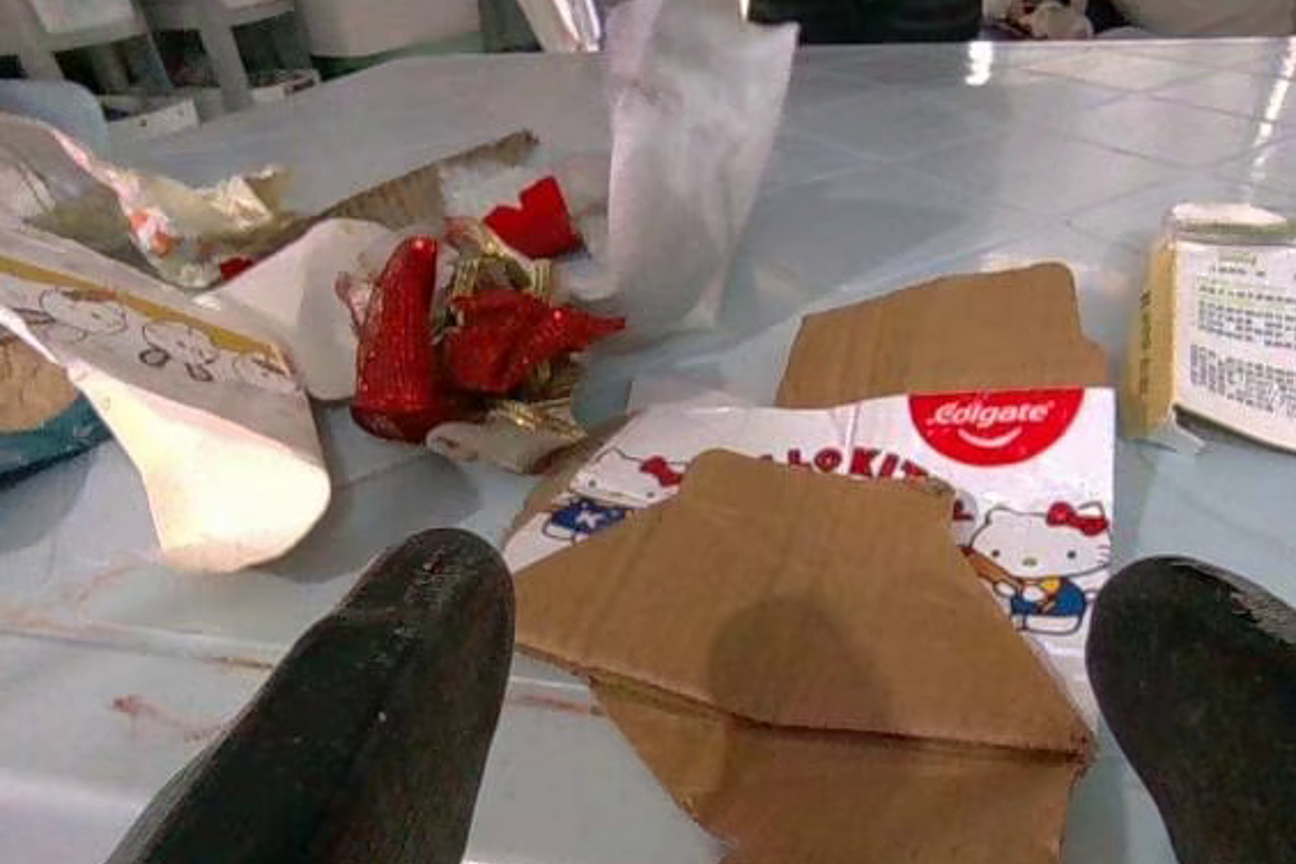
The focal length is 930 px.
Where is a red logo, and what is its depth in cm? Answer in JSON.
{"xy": [977, 428], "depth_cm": 19.0}
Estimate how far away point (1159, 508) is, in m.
0.193
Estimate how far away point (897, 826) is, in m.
0.122
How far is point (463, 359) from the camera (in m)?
0.209
